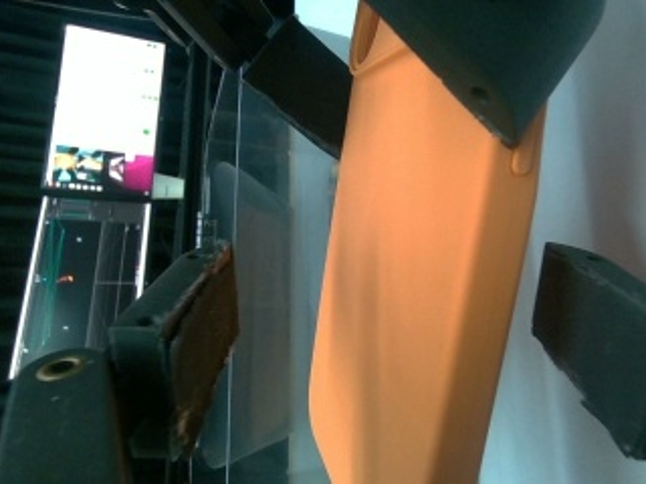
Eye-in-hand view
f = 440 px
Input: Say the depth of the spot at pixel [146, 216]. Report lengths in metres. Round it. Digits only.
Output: 1.71
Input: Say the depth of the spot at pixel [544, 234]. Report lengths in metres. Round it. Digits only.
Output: 0.15
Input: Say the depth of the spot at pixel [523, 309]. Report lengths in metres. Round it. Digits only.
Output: 0.16
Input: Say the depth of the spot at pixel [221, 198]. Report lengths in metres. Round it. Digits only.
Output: 0.34
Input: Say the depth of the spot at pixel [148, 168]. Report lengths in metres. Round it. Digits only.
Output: 1.71
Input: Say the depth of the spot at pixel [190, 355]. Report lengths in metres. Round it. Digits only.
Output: 0.09
